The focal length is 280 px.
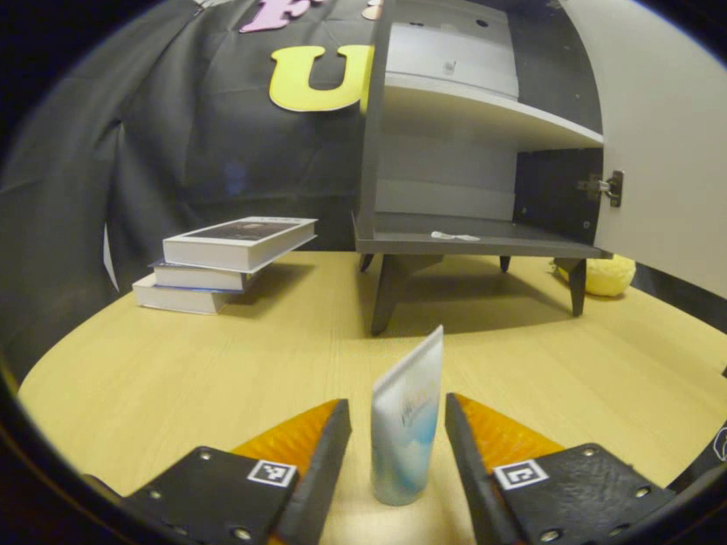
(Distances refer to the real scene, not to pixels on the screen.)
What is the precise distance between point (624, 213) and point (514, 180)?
0.335m

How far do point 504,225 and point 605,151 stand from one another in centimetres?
25.6

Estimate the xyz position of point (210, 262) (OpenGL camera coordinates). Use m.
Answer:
(-0.215, 0.016, -0.350)

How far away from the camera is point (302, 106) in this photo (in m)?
0.651

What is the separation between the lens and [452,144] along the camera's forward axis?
0.519 m

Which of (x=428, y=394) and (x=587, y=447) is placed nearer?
(x=587, y=447)

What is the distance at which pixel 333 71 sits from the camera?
2.059ft

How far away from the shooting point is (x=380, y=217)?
0.468 metres

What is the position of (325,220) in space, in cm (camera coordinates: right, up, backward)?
(-10.7, 16.6, -76.5)

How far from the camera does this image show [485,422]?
102mm

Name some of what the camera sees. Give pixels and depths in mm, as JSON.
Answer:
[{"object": "grey cabinet", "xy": [450, 126], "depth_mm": 408}, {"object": "wooden table", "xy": [189, 371], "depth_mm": 258}, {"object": "white-and-blue cosmetic tube", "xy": [405, 419], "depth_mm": 104}, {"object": "small white scrap", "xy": [446, 236], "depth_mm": 310}]

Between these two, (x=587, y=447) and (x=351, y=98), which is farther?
(x=351, y=98)

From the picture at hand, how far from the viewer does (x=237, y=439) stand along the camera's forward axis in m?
0.182

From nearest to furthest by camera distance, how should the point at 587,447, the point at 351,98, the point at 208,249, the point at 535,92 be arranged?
the point at 587,447 → the point at 208,249 → the point at 535,92 → the point at 351,98

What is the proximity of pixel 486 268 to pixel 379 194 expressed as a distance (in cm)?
35.0

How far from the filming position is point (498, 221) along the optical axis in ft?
1.754

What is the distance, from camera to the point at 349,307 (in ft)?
1.454
